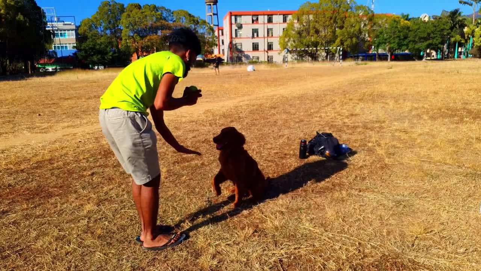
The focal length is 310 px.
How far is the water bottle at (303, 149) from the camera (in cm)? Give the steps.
Edges: (303, 139), (302, 159)
Actual size ≈ 31.6 cm
Size in the image = sqrt((303 - 302)^2 + (159 - 139)^2) = 20 px
Distance from the camera = focal length * actual size / size in the image = 310 * 31.6 / 20 = 489.8 cm
